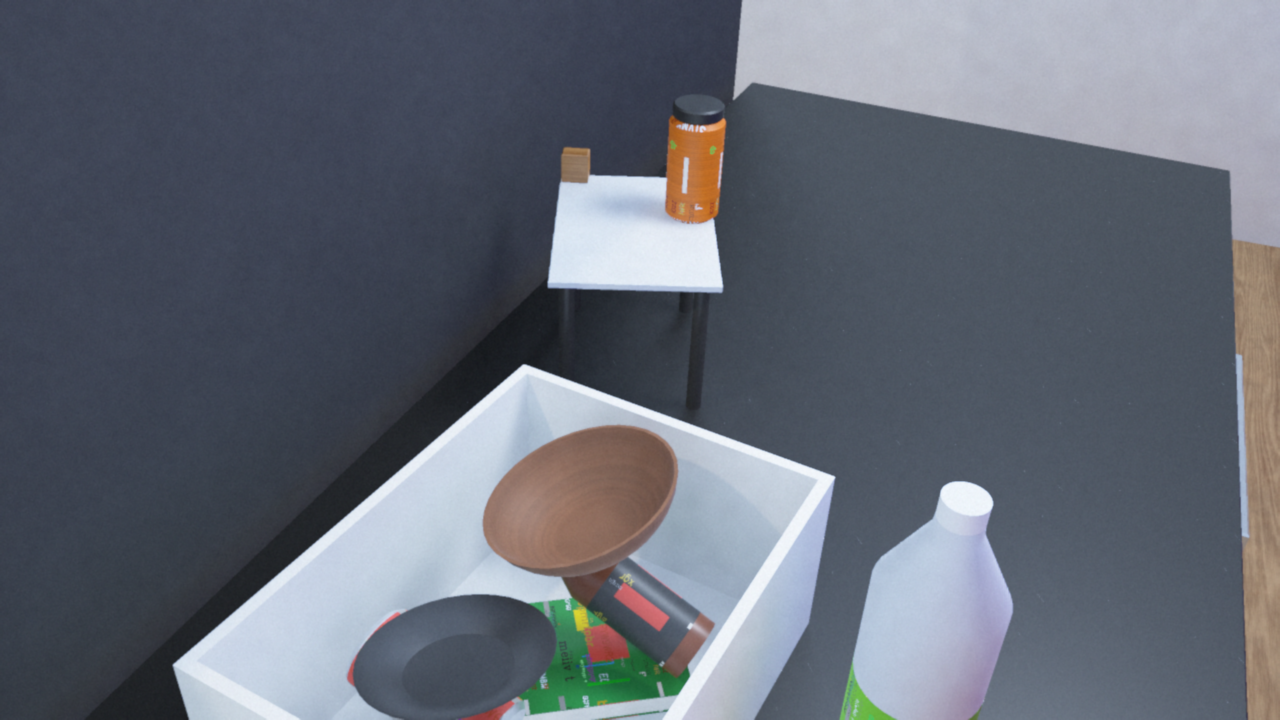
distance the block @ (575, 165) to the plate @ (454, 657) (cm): 69
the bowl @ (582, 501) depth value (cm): 90
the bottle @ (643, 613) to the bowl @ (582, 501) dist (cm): 11
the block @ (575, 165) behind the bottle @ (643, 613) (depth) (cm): 43
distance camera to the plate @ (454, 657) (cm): 77
